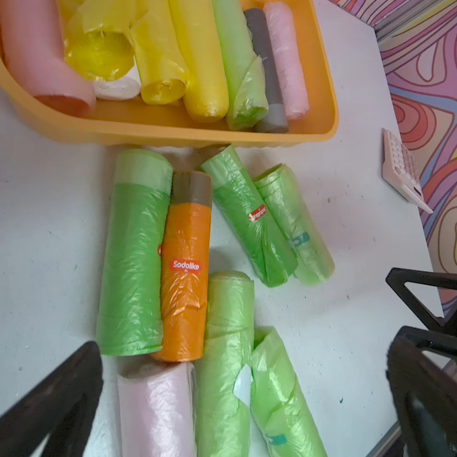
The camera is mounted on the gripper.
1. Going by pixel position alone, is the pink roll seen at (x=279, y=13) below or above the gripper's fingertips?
above
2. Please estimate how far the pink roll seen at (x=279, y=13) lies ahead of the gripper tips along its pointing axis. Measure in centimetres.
37.3 cm
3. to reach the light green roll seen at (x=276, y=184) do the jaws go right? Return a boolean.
true
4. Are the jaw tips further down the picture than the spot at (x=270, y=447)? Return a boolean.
false
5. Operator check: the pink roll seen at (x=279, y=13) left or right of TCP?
right
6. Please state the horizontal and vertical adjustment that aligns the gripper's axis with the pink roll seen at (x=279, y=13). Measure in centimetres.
right: 5.0 cm, then up: 11.6 cm
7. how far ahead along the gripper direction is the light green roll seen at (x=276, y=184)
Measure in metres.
0.227 m
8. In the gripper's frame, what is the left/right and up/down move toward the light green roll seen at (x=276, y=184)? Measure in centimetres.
right: 3.9 cm, then down: 4.6 cm
